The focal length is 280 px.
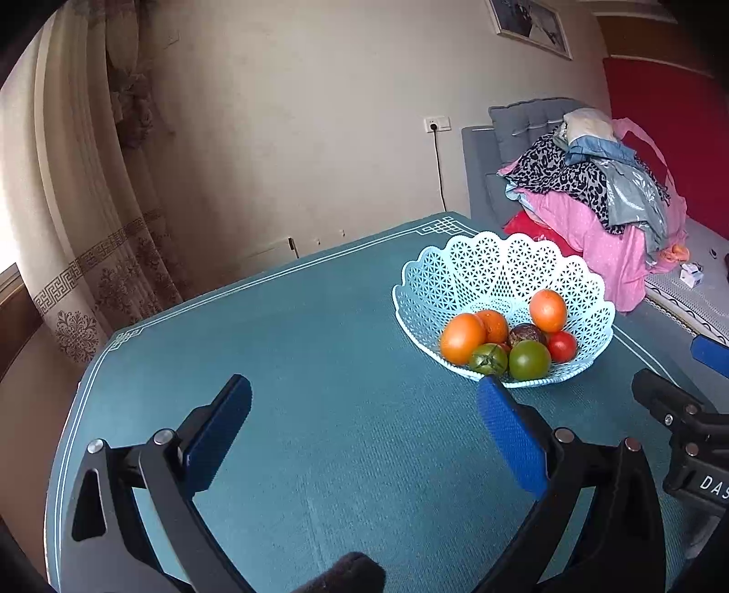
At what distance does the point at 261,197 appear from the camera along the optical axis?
1.264 m

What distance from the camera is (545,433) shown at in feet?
0.217

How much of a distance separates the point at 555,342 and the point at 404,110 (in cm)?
151.3

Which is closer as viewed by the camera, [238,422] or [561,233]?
[238,422]

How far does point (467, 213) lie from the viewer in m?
1.685

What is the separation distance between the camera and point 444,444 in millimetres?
188

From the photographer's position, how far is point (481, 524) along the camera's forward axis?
12.8cm

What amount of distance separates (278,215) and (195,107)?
73.4cm

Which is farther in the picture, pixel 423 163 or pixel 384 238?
pixel 423 163

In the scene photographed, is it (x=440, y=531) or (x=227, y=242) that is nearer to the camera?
(x=440, y=531)

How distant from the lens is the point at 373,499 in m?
0.162

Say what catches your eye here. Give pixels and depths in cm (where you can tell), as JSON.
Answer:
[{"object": "curtain", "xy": [87, 219]}, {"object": "table", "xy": [319, 347], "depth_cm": 30.7}]

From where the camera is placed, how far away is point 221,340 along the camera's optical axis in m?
0.345

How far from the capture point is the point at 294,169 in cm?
125.3

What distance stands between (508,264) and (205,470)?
34.6 centimetres

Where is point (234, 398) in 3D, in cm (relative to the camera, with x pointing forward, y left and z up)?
(9.4, 4.8, -3.7)

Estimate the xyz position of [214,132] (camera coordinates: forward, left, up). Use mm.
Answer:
(1029, 696, 795)

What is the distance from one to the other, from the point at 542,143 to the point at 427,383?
1.664 metres
